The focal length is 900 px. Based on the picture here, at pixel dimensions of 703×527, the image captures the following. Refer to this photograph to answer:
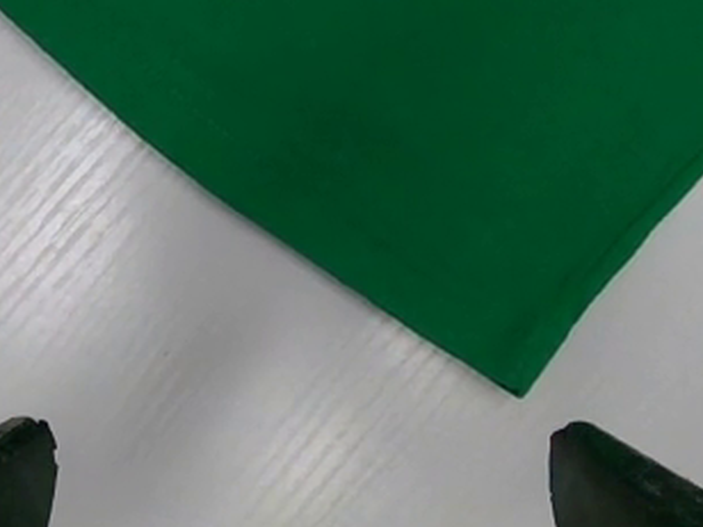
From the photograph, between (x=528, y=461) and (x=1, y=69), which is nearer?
(x=1, y=69)

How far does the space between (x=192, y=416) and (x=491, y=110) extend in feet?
0.39

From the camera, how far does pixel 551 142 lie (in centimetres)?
24.6

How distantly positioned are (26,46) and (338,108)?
0.08m

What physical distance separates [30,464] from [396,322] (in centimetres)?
13.4

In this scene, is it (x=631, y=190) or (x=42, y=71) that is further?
(x=631, y=190)

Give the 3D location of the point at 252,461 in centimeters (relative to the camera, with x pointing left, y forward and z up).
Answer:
(2.9, 25.4, -5.8)

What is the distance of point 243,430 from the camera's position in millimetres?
252

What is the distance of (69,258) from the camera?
0.24 meters

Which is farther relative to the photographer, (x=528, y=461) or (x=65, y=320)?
(x=528, y=461)

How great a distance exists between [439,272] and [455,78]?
5.2cm

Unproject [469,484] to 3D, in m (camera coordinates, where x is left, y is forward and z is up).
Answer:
(-0.035, 0.262, -0.066)

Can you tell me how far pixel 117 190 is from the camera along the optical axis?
0.24m

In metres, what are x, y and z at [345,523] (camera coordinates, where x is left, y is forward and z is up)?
(0.002, 0.261, -0.078)

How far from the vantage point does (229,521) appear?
257 mm

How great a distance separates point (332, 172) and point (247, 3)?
1.88 inches

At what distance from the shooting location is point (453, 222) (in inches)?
9.73

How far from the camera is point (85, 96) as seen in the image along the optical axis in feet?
0.77

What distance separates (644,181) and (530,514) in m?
0.10

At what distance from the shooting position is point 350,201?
0.798 feet

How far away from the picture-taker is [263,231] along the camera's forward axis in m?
0.24
